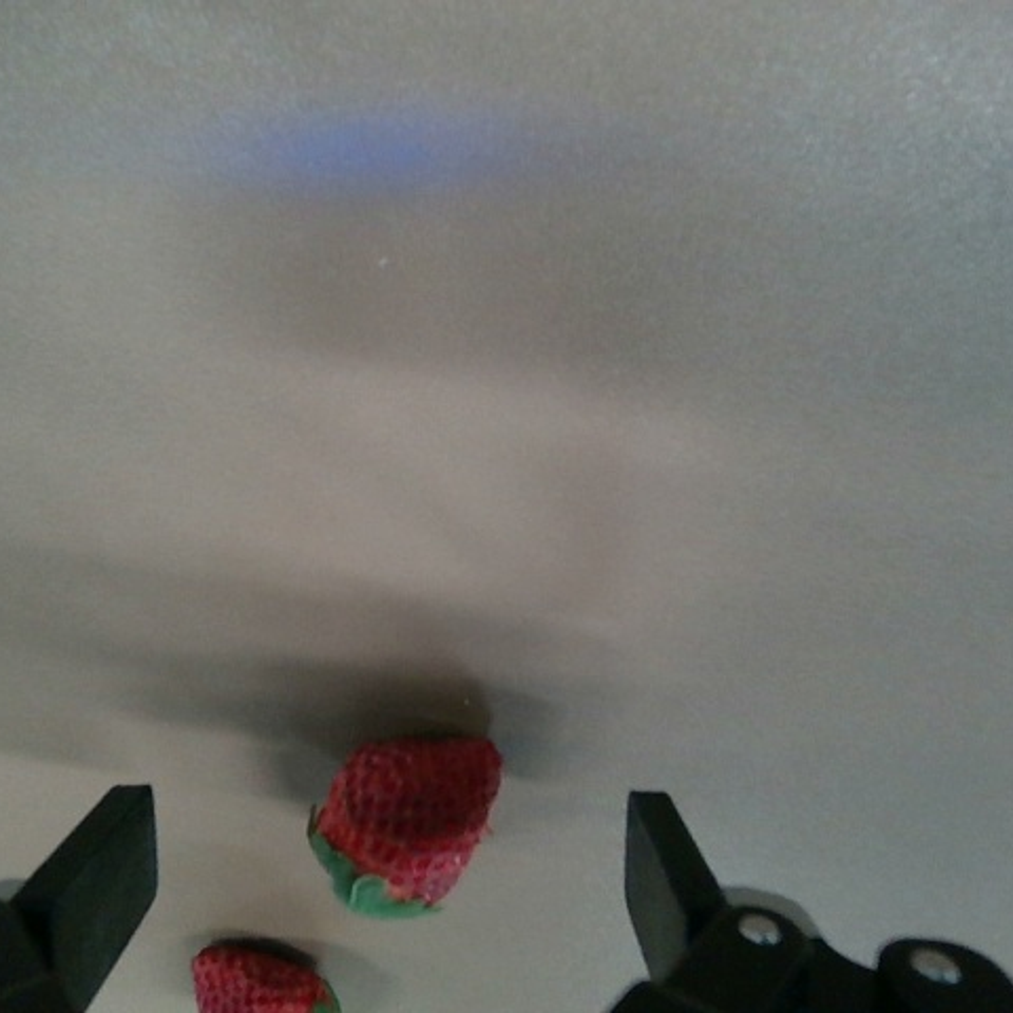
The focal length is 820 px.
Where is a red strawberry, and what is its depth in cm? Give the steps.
Location: (397, 828)
Edge pixels: (351, 908), (444, 740)
Size in pixels = √((444 - 351)² + (908 - 740)²) = 192 px
Actual size ≈ 3.5 cm
Depth = focal length · actual size / size in pixels = 820 · 3.5 / 192 = 14.9 cm
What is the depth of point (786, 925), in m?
0.103
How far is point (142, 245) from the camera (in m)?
0.124
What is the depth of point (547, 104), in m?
0.115
